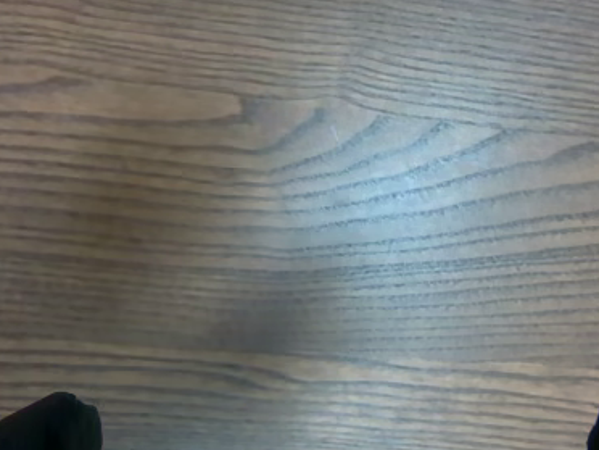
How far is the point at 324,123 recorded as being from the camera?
0.842 ft

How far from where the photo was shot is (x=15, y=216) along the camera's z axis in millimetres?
252

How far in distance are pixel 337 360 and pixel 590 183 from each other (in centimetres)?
16.0

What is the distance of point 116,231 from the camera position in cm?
25.4

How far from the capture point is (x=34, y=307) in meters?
0.253

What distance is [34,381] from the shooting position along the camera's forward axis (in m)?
0.253

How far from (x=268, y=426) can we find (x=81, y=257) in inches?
4.77

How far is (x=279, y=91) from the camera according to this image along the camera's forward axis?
10.07 inches

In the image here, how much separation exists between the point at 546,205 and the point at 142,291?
20.7 cm

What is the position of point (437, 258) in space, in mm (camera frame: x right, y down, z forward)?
(70, 17, 260)

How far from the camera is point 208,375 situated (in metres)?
0.257

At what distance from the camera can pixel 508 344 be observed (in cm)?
26.3

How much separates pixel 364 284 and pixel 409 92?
0.098 metres

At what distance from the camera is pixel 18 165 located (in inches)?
9.89

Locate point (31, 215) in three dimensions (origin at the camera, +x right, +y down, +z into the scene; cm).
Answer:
(-12.4, -0.4, 25.2)

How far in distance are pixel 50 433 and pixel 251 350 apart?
17.4 cm

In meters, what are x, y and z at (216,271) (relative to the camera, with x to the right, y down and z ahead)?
(-0.039, 0.023, 0.256)

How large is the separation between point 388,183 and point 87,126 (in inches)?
5.71
